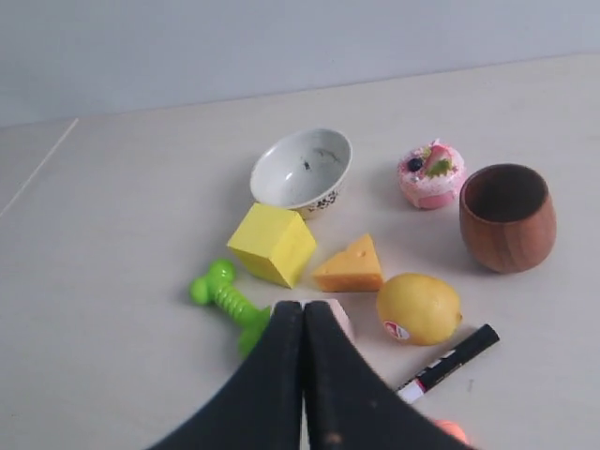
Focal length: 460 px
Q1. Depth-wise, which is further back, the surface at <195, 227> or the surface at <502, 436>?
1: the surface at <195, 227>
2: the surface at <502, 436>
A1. 1

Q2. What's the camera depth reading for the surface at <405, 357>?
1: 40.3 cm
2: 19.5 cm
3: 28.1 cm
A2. 1

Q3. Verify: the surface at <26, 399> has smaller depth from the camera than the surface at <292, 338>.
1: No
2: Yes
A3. 1

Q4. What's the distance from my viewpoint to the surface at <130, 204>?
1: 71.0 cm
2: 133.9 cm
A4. 1

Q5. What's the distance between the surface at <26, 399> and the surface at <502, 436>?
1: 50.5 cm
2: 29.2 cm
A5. 1

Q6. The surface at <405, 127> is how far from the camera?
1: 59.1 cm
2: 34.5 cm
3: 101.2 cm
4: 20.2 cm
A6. 1

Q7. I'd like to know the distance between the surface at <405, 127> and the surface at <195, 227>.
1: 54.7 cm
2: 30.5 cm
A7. 2

